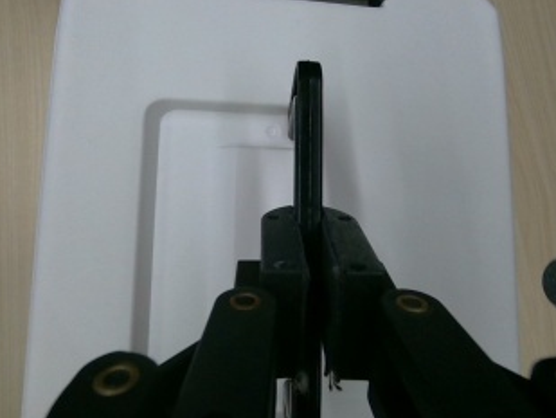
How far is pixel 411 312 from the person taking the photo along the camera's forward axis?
0.07 m

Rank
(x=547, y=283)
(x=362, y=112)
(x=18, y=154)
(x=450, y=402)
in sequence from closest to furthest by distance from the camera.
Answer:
(x=450, y=402) → (x=362, y=112) → (x=18, y=154) → (x=547, y=283)

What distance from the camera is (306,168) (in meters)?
0.09

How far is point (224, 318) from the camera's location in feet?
0.21

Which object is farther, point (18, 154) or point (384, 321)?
point (18, 154)

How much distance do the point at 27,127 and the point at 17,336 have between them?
0.18 metres

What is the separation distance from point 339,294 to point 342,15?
0.414ft

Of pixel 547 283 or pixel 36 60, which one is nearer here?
pixel 36 60

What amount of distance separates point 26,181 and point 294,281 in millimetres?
343

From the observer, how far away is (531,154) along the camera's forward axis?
0.39 meters

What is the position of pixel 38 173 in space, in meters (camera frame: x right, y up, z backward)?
(-0.210, 0.031, -0.335)

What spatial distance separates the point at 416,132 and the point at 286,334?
0.10m

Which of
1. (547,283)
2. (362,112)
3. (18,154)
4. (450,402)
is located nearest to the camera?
(450,402)

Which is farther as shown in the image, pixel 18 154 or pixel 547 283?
pixel 547 283

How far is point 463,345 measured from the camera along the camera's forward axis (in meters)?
0.06

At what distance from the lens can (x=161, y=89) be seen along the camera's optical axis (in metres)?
0.16

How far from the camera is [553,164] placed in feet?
1.27

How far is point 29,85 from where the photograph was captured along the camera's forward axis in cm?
34.5

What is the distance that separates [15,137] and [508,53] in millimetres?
478

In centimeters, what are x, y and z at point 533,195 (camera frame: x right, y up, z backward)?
(24.4, 1.3, -38.0)

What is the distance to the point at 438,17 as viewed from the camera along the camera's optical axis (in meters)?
0.16

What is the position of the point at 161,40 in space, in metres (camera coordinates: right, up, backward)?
(-0.048, 0.069, -0.159)

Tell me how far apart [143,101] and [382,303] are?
0.420ft
